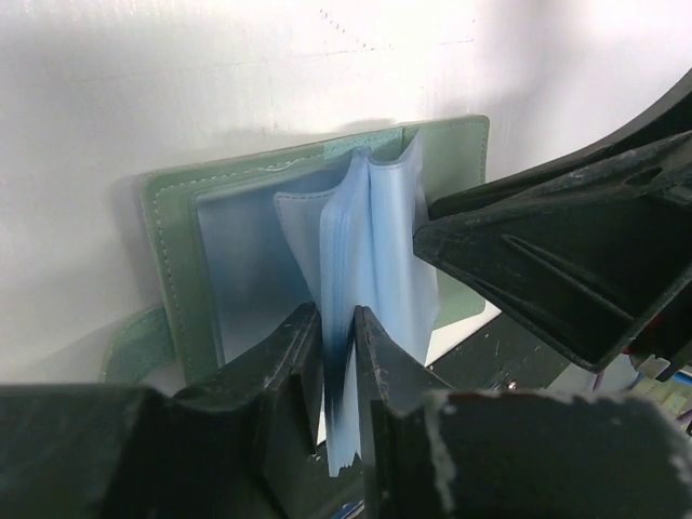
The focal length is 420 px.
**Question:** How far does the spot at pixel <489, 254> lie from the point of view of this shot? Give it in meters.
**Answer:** Depth: 0.157 m.

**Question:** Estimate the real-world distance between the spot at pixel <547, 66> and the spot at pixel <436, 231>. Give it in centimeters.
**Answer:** roughly 13.1 cm

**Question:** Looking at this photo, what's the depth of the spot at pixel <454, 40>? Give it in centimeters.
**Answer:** Around 17.0 cm.

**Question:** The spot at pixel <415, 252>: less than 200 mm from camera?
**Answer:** yes

